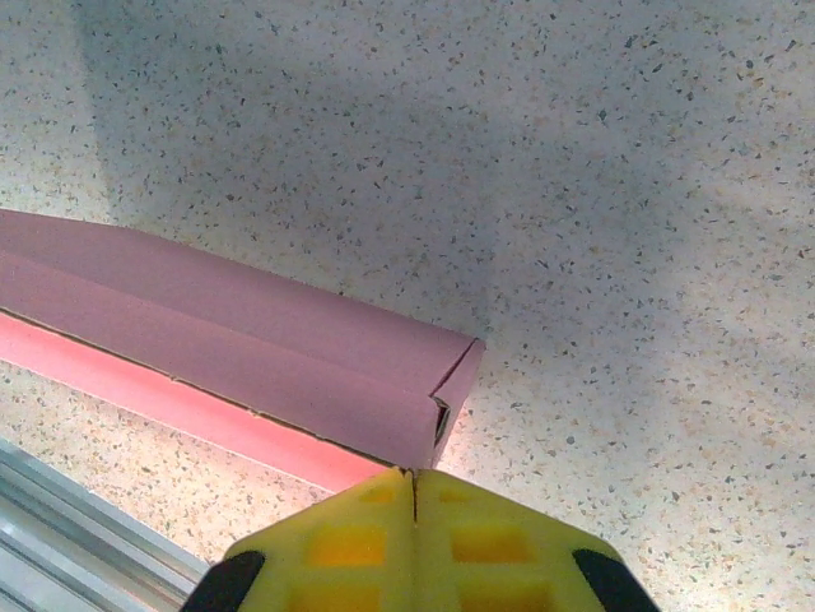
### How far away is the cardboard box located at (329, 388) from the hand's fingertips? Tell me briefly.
Estimated at 3.4 cm.

